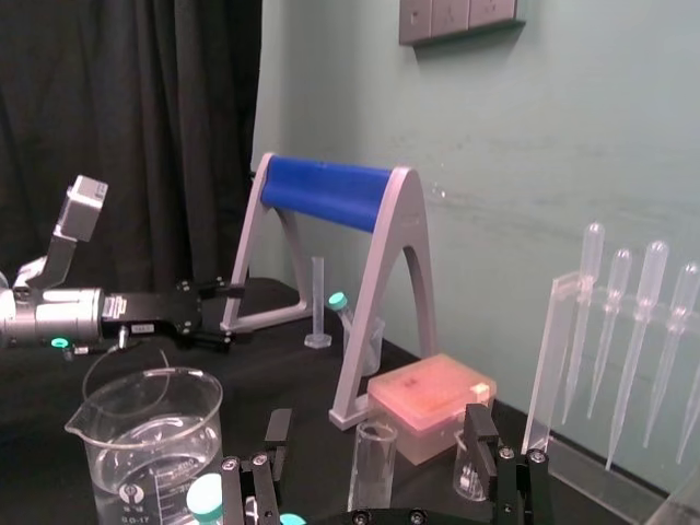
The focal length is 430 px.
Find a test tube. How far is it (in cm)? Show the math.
Position in the image: (317, 339)
Edges: (317, 257), (317, 348)
Span in the image = 348 - 257 = 91 px
Physical span ~ 13.8 cm
Depth = focal length * physical span / span in the image = 430 * 13.8 / 91 = 65.2 cm
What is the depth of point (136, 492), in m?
0.271
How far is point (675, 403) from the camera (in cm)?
58.1
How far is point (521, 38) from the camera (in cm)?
70.0
